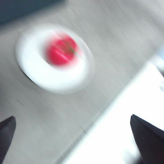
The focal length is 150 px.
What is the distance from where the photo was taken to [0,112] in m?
0.314

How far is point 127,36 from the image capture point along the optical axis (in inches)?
21.07

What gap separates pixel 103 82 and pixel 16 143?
259mm

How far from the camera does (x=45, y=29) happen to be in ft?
1.347

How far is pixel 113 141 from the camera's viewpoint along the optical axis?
38.1cm

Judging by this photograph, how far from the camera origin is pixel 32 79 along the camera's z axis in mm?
354

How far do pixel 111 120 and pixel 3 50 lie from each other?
1.039ft

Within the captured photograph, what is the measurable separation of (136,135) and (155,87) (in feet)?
1.390

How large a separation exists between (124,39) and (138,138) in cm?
46.3

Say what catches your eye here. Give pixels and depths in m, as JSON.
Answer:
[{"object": "tomato", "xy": [60, 51], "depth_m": 0.365}]

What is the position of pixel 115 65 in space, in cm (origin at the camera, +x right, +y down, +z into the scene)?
(9.9, -4.8, 46.9)

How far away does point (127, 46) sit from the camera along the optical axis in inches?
20.35

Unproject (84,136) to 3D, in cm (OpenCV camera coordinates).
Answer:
(0.7, 12.6, 36.0)

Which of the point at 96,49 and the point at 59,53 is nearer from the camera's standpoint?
the point at 59,53

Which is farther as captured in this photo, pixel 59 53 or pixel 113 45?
pixel 113 45

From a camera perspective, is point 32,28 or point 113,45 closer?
point 32,28

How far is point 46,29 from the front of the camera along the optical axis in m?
0.412

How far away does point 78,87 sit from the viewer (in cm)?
39.9
